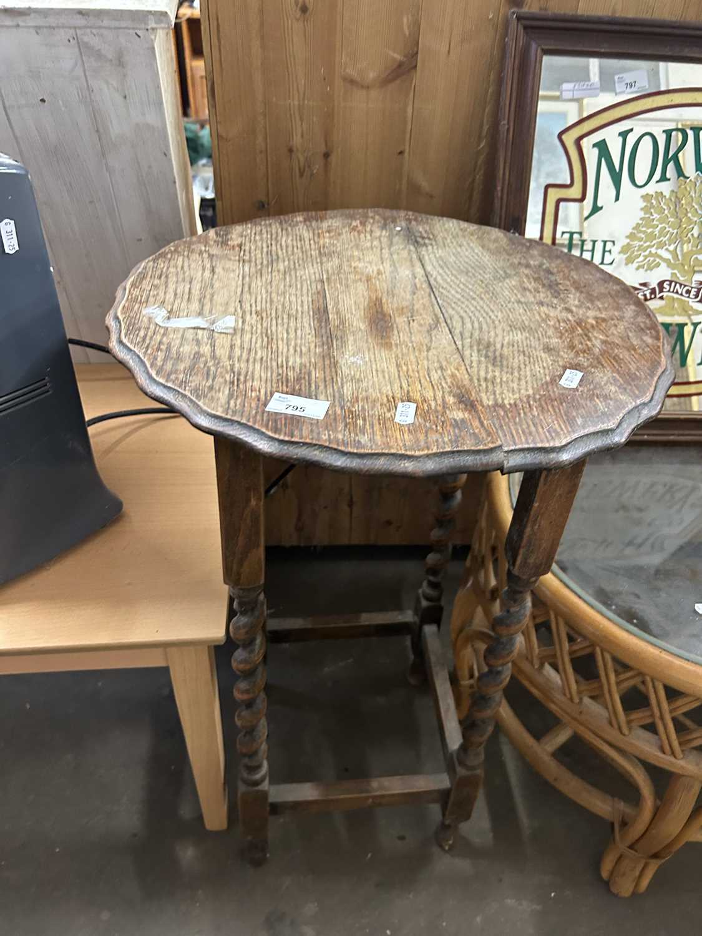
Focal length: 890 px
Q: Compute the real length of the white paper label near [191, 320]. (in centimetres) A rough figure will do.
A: 10
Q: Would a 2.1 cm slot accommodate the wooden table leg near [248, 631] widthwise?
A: No.
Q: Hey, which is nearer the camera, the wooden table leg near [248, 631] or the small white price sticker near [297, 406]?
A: small white price sticker
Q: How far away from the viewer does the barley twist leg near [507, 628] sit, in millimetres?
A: 1158
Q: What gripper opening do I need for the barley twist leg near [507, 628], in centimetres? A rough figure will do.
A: 4
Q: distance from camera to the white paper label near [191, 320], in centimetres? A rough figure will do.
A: 102
